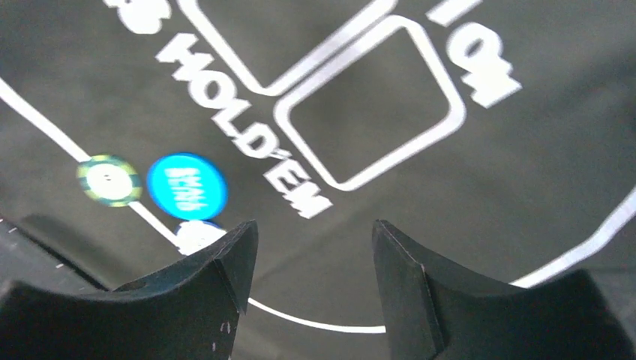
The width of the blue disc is 0.055 metres.
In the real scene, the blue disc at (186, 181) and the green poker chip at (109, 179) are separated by 0.056 metres, point to point.
